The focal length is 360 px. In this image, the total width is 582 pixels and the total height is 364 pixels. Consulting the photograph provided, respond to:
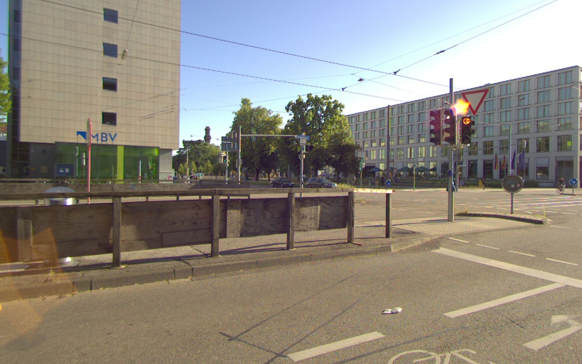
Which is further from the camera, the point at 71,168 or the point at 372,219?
the point at 71,168

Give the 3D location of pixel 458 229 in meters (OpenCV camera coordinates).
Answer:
(4.43, 1.20, 9.52)

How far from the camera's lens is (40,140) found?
108 feet

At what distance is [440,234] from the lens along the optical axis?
28.8 feet

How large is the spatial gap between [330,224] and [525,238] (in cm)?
508

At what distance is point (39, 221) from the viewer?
460cm

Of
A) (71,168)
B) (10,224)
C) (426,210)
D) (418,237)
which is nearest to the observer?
(10,224)

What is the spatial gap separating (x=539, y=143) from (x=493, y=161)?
940cm

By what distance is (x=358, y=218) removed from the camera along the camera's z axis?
11487mm

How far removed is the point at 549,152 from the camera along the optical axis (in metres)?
73.5

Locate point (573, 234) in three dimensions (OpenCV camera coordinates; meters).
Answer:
(7.15, 1.28, 9.15)

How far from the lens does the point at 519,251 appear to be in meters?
7.11

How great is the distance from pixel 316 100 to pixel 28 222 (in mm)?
63516

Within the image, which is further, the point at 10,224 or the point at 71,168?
the point at 71,168

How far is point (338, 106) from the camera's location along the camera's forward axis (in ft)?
222

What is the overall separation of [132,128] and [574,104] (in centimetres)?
7948

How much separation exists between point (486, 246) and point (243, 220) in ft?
17.5

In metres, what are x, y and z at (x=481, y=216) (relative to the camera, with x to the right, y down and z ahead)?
(6.31, 1.08, 11.97)

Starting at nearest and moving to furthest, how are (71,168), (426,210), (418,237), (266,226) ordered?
(266,226) < (418,237) < (426,210) < (71,168)

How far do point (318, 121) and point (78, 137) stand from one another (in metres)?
42.1

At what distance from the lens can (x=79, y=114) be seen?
3418cm

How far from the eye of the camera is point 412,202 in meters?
19.2

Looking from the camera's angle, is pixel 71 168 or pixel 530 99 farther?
pixel 530 99
